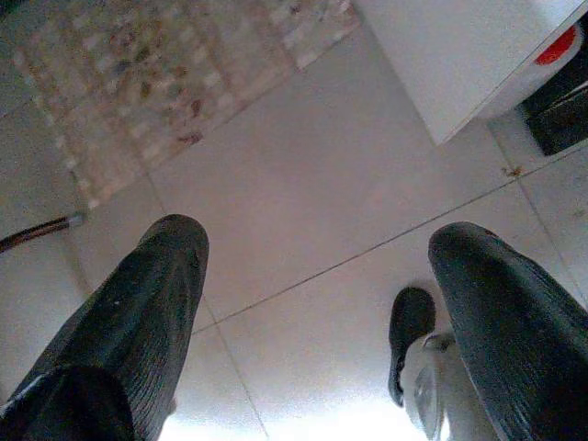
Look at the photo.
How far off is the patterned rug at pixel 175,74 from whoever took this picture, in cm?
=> 75.4 cm or so.
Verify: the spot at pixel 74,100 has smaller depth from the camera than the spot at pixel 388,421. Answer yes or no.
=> No
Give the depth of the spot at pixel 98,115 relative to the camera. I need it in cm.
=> The camera is 79.5 cm from the spot at pixel 98,115.
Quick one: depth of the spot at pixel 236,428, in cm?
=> That's 70.1 cm.
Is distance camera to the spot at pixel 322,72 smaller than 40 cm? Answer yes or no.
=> No
